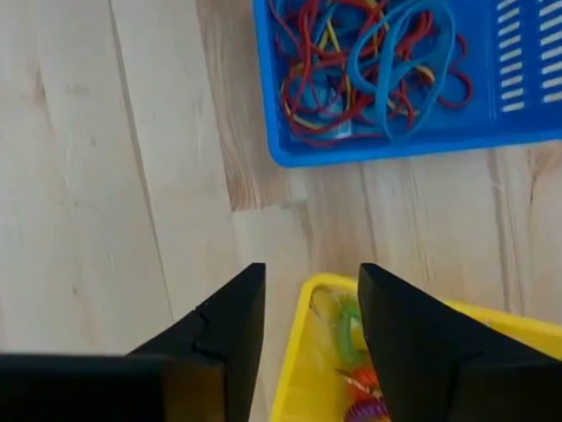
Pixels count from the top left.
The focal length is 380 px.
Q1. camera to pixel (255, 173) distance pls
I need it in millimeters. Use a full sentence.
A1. The image puts pixel (255, 173) at a depth of 216 millimetres.

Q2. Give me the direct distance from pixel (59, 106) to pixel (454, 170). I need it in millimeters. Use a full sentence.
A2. Measured point to point, pixel (59, 106) and pixel (454, 170) are 226 millimetres apart.

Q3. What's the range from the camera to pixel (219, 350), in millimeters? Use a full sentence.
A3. Looking through the camera, pixel (219, 350) is about 59 millimetres away.

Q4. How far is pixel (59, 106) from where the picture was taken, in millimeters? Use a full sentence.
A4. Pixel (59, 106) appears at a camera distance of 203 millimetres.

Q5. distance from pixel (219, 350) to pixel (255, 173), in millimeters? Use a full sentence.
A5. Pixel (219, 350) and pixel (255, 173) sit about 163 millimetres from each other.

